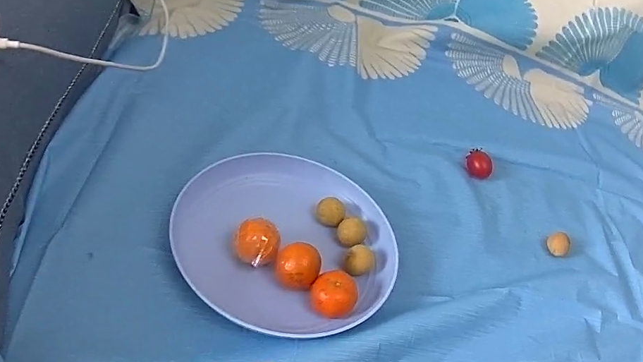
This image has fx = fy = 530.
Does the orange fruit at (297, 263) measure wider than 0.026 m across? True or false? True.
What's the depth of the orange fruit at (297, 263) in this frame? 41.1 cm.
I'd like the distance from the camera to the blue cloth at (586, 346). 43.1 cm.
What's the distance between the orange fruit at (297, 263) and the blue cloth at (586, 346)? 29.7 cm.
